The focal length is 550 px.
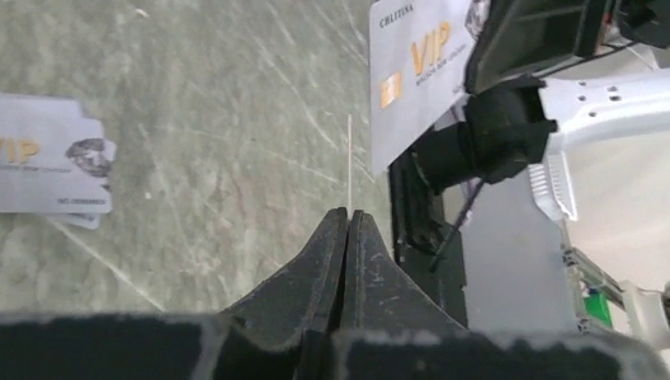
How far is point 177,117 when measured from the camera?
1.204ft

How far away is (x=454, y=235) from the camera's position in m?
0.570

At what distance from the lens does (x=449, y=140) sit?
0.561m

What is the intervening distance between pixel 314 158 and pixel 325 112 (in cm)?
5.7

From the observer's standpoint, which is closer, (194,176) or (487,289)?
(194,176)

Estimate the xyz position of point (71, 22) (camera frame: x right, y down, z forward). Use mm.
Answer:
(-155, -99, 328)

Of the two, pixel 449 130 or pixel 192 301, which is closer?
pixel 192 301

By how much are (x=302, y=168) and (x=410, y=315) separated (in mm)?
376

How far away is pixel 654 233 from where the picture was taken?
2.314 metres

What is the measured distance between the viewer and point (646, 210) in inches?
82.10

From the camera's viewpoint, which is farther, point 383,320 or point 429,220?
point 429,220

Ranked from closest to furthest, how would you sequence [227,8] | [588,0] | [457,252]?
[588,0], [227,8], [457,252]

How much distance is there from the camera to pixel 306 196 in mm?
445

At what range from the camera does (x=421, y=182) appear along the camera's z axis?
584 mm

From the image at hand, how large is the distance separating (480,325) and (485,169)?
184 mm

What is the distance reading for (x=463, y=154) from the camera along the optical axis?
55.4 cm

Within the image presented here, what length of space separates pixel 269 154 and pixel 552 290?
59.4 cm

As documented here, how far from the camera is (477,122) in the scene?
0.523 m

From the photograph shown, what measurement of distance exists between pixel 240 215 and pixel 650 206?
2.113 m

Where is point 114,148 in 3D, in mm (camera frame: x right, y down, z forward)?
(-126, -24, 323)

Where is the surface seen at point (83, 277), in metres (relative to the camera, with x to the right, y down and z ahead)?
(-0.127, 0.044, 0.289)

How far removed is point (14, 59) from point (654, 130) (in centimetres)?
52.2

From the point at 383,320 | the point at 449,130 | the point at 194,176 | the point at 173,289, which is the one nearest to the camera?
the point at 383,320
